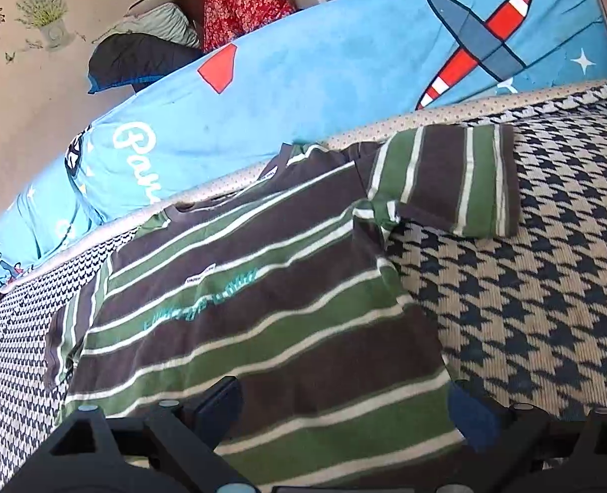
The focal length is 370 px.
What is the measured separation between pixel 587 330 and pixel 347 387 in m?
0.132

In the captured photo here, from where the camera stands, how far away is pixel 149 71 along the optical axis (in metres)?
1.394

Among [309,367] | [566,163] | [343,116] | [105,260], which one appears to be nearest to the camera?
[309,367]

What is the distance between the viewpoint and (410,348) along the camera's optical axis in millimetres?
182

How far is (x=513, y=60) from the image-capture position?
0.315 meters

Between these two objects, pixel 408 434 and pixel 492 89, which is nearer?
pixel 408 434

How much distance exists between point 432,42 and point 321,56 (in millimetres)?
123

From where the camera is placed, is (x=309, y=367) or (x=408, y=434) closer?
(x=408, y=434)

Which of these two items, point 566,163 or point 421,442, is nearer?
point 421,442

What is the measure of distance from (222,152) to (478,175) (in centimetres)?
32.9

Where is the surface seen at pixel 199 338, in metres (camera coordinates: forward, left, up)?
(0.279, 0.083, -0.070)

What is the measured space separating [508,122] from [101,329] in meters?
0.481

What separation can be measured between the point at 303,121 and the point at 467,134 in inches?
7.51

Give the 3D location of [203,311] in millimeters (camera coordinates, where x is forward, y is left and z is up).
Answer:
(299, 84, -52)

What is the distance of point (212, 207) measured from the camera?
0.432 m

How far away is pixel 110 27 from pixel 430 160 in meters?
1.744

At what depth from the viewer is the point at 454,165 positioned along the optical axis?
0.945 ft

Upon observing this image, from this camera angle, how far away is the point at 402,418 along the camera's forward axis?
0.158 m

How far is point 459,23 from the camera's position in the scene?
1.053 ft

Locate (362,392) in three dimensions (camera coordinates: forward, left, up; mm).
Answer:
(179, -30, -74)

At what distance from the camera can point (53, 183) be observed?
60.0cm

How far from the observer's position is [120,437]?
2.98 inches

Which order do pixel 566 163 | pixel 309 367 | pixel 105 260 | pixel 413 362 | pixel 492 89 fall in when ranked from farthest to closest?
pixel 105 260, pixel 492 89, pixel 566 163, pixel 309 367, pixel 413 362
